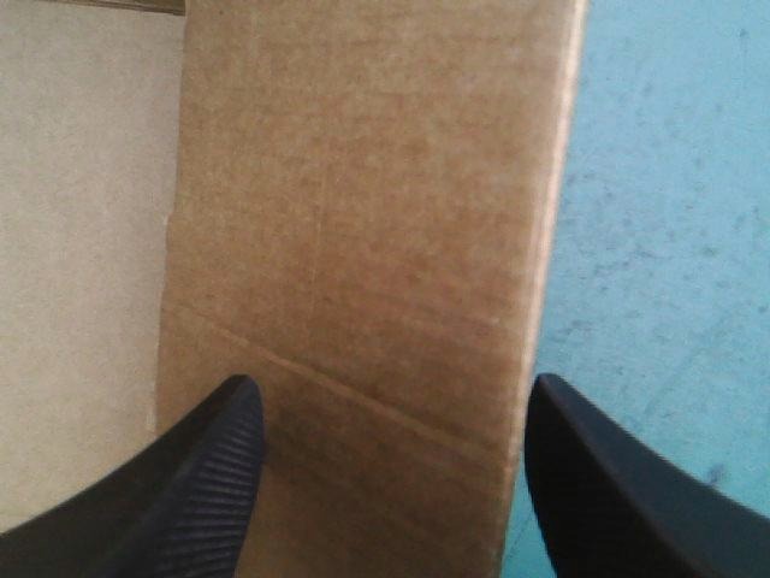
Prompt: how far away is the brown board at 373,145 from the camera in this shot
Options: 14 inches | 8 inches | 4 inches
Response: 4 inches

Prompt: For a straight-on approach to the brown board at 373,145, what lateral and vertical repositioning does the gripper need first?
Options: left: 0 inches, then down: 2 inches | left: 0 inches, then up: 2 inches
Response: left: 0 inches, then up: 2 inches

